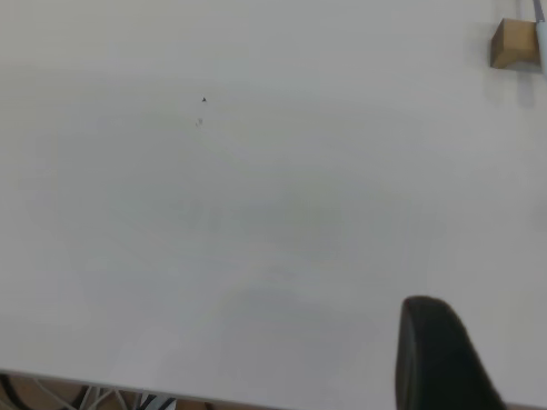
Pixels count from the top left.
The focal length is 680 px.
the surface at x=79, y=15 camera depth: 58.7 cm
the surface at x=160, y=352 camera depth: 46.2 cm
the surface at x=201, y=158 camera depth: 52.7 cm
